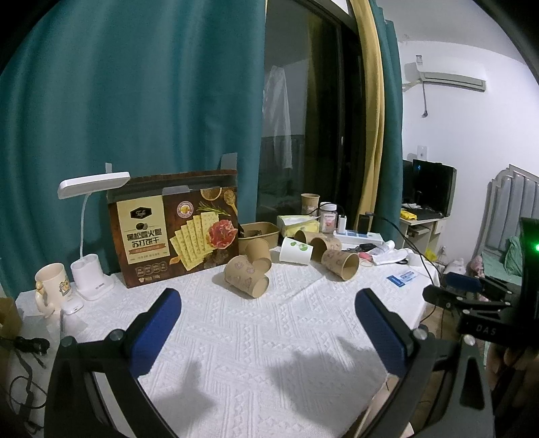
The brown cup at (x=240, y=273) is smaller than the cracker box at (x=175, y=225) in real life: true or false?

True.

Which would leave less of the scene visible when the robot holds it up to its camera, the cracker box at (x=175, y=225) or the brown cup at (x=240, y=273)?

The cracker box.

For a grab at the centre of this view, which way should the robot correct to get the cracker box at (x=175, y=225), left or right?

Left.

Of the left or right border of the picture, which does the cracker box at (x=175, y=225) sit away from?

Right.

